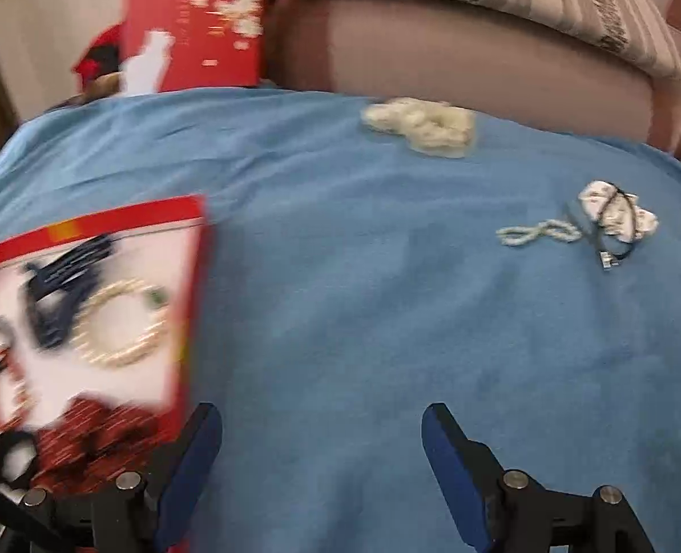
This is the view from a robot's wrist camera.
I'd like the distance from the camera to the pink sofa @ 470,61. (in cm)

44.2cm

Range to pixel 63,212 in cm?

28.6cm

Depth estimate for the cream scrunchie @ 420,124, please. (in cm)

33.2cm

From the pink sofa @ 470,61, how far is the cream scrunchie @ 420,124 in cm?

24.0cm

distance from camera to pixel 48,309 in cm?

17.4cm

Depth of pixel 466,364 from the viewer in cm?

18.8cm

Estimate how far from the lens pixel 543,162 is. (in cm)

36.2cm

